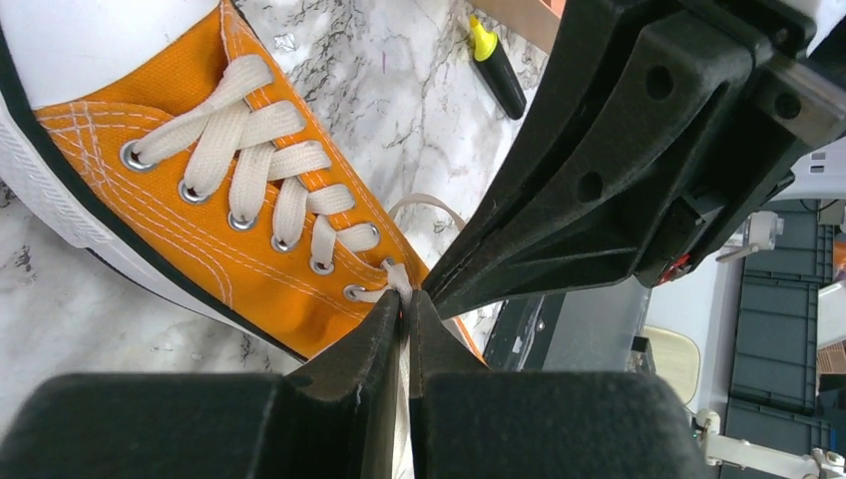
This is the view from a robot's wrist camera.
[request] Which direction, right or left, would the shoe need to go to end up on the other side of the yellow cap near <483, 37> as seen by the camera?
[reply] Right
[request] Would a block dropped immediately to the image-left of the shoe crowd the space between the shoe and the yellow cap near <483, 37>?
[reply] No
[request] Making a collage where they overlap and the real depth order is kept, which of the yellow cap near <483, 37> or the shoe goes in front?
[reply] The shoe
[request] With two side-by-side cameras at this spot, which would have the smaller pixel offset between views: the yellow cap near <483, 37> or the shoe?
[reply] The yellow cap
